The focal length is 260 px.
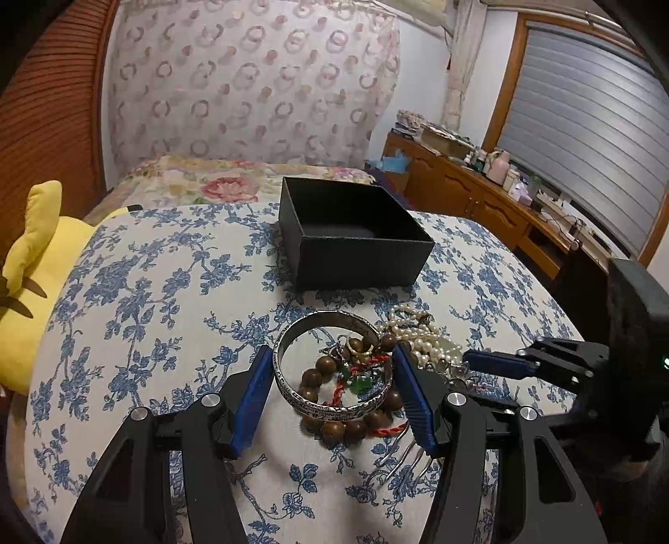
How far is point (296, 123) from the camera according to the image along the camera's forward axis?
173.1 cm

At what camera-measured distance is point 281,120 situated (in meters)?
1.682

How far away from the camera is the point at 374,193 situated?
31.1 cm

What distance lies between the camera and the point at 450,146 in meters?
1.486

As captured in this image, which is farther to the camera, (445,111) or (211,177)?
(445,111)

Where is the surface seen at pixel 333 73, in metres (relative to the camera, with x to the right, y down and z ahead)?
(-0.008, -1.640, 1.505)

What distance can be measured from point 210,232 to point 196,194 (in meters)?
0.800

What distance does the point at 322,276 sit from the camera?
0.218 metres

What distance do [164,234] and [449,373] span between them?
310mm

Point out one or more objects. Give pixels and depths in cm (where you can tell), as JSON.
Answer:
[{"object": "silver bangle", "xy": [334, 361]}, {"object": "wooden sideboard", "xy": [481, 196], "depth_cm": 130.5}, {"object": "gold ring", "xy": [358, 345]}, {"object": "yellow plush toy", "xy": [37, 268]}, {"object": "bed", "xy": [234, 184], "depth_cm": 102.0}]

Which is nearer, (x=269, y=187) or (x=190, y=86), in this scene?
(x=269, y=187)

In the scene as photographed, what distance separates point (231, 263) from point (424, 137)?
6.516 ft

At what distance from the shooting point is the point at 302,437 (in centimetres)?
13.5

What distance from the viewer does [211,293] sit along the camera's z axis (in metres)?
0.200

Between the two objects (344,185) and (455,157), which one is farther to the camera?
(455,157)

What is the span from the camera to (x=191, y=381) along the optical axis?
0.142m

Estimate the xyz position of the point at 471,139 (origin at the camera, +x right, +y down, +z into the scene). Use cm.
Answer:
(114.1, -120.7, 166.6)

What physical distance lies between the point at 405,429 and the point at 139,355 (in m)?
0.194
